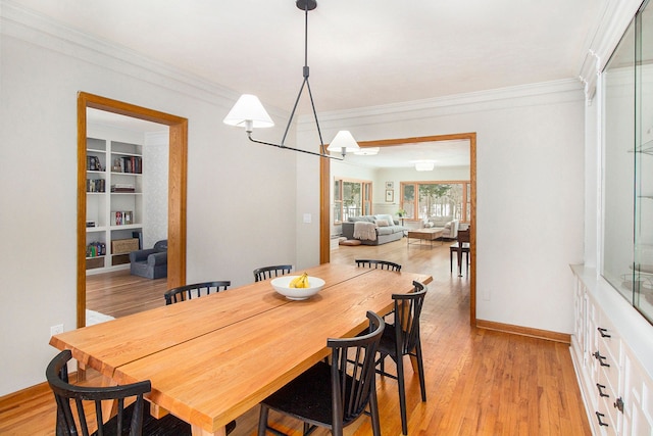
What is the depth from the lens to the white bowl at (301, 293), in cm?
215.0
